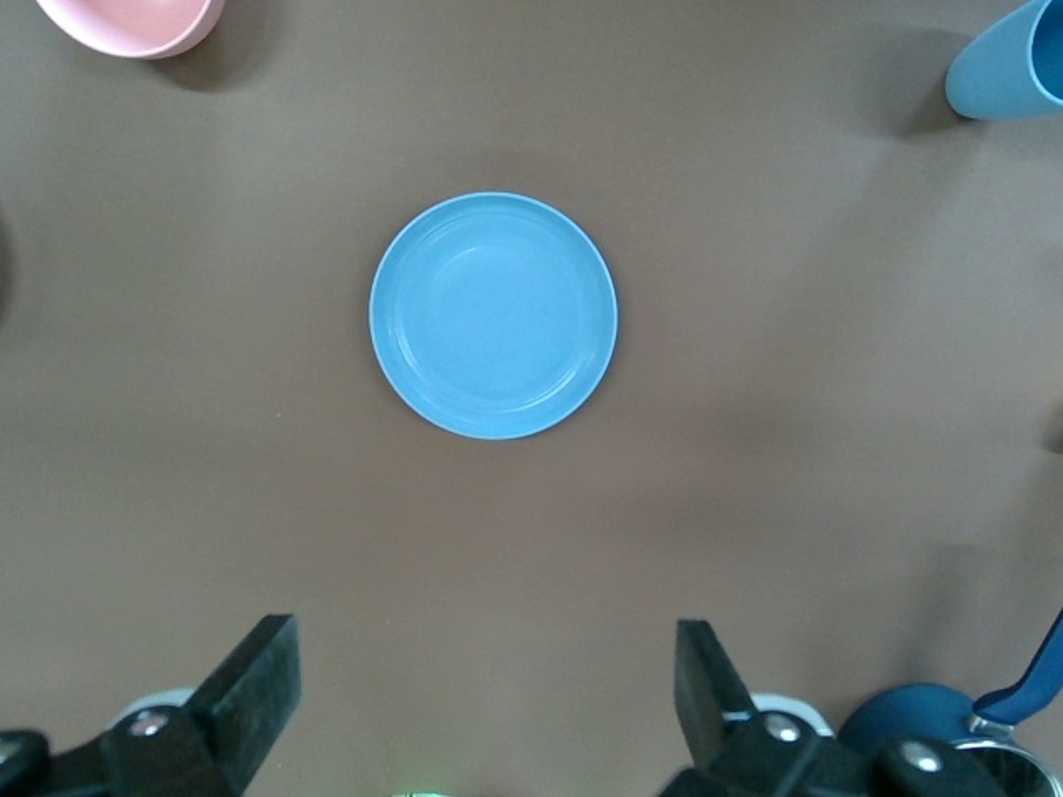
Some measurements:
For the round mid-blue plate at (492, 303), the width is 200 mm.
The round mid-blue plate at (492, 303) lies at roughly 532 mm from the camera.
